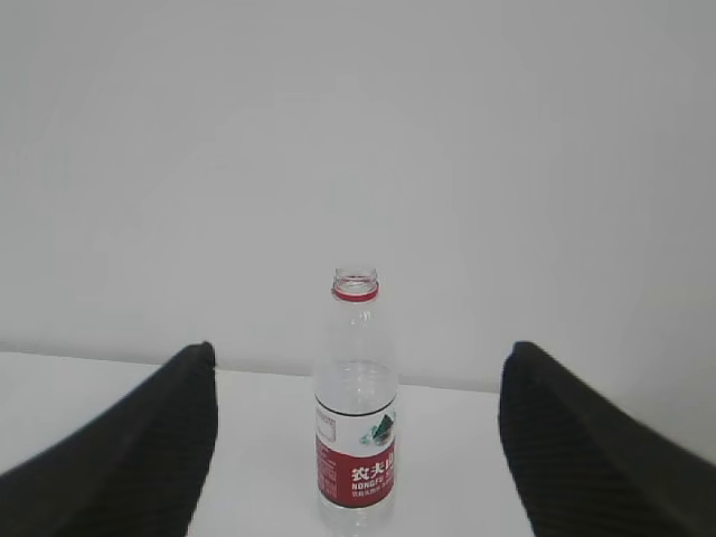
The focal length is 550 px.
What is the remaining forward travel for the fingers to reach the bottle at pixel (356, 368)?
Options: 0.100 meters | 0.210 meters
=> 0.210 meters
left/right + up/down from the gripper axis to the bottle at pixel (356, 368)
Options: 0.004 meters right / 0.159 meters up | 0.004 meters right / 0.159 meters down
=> 0.004 meters right / 0.159 meters down
